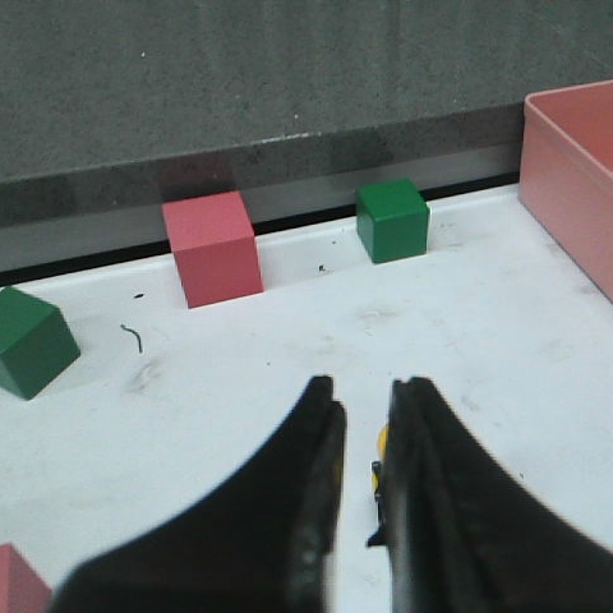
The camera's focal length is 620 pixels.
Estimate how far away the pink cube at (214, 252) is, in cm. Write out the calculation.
Actual size: about 8.2 cm
Opposite edges: (202, 197), (226, 299)
Apparent size = sqrt((226 - 202)^2 + (299 - 197)^2) = 105 px
Distance from the camera = focal length * actual size / apparent size = 620 * 8.2 / 105 = 48.4 cm
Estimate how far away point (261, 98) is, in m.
0.543
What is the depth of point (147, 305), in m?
0.491
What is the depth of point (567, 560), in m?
0.067
